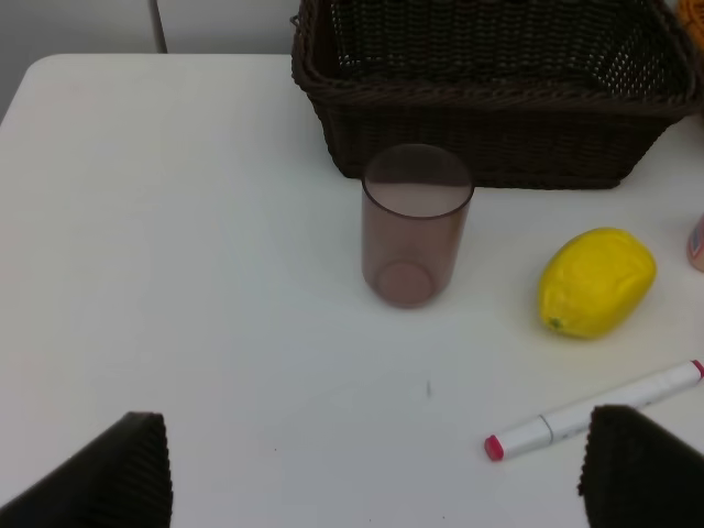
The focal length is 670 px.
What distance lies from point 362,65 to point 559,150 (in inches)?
8.58

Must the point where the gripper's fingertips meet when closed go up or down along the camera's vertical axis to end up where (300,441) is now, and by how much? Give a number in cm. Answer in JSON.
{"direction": "down", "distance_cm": 7.1}

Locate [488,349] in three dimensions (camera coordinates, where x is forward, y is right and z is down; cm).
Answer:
(43.7, 8.5, 5.3)

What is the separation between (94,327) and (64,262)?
2.58 inches

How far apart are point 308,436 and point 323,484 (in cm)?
3.1

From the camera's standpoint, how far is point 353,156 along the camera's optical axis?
516mm

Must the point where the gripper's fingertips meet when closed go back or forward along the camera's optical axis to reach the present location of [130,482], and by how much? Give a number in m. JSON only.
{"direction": "back", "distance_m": 0.020}

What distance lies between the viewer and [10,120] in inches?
22.67

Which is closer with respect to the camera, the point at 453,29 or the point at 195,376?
the point at 195,376

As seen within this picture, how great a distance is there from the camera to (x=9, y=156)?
546 millimetres

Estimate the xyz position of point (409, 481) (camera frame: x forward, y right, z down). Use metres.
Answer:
(0.377, 0.029, 0.120)

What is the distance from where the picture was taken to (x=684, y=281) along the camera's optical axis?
478 mm

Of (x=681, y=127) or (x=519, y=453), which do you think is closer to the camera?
(x=519, y=453)

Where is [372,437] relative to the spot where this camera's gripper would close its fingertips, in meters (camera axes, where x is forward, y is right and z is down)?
(0.270, 0.005, 0.070)

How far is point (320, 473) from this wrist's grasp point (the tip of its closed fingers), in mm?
270

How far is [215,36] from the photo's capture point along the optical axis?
66.6 centimetres

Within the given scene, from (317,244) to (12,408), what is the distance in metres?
0.222

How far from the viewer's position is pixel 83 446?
1.268ft

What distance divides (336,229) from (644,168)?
0.264m

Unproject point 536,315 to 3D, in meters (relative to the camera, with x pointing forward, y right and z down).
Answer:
(0.456, 0.121, 0.032)

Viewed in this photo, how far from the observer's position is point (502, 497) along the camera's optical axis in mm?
372

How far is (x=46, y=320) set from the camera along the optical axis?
0.442m

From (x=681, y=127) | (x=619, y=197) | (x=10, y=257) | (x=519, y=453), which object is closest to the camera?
(x=519, y=453)

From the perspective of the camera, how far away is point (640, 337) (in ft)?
1.463

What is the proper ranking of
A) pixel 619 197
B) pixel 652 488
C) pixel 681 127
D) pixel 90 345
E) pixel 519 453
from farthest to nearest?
pixel 681 127
pixel 619 197
pixel 90 345
pixel 519 453
pixel 652 488

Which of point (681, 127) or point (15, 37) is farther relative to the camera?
point (15, 37)

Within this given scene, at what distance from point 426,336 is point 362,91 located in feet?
0.557
